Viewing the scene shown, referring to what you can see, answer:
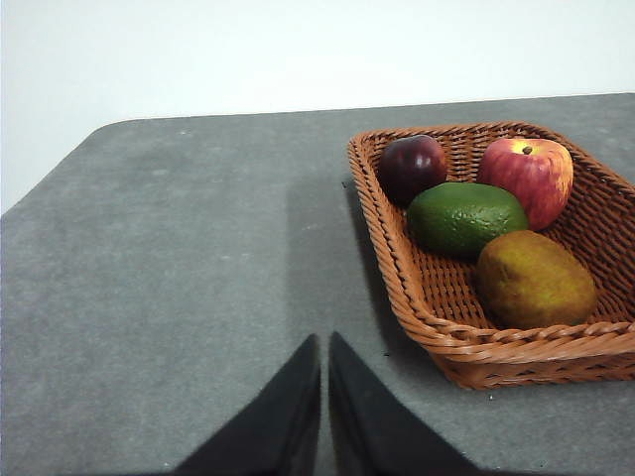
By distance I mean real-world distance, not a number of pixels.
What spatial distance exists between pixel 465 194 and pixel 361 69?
1.369ft

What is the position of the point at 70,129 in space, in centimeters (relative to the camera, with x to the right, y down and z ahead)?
(-38.1, -16.4, 67.9)

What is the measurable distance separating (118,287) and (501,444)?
0.276 metres

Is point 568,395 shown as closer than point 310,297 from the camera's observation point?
Yes

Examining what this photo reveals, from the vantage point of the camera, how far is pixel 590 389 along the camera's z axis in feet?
0.824

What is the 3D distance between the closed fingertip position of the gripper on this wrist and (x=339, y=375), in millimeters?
26

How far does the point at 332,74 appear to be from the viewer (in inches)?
26.44

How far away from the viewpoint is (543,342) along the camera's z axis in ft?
0.677

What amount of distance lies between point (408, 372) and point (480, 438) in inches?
2.04

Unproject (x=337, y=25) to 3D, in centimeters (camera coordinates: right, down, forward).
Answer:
(1.8, -30.0, 63.5)

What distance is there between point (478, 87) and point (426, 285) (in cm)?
49.9

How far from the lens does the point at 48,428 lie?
0.240 metres

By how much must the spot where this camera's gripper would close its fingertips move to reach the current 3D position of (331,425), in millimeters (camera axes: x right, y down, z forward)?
(3, 69, 114)

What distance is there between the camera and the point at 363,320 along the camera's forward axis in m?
0.301

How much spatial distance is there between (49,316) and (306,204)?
23.2 cm

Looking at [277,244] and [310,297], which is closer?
[310,297]

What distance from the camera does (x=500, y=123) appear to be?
1.440 feet

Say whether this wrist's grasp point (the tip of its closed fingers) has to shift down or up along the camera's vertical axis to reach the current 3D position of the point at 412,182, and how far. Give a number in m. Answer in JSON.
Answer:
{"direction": "up", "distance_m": 0.077}

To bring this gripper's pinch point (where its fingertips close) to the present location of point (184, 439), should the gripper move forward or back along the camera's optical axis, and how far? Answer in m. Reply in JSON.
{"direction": "forward", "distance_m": 0.109}

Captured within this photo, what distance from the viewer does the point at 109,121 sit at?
0.679m

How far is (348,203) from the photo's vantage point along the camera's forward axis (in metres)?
0.441

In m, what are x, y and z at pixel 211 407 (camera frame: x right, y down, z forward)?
(-0.062, 0.093, 0.248)

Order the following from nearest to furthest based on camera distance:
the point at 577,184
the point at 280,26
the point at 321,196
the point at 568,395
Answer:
the point at 568,395 < the point at 577,184 < the point at 321,196 < the point at 280,26

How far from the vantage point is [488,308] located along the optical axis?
0.950 feet

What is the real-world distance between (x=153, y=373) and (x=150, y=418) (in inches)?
1.25

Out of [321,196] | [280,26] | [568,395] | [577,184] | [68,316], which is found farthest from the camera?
[280,26]

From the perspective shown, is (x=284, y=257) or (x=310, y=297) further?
(x=284, y=257)
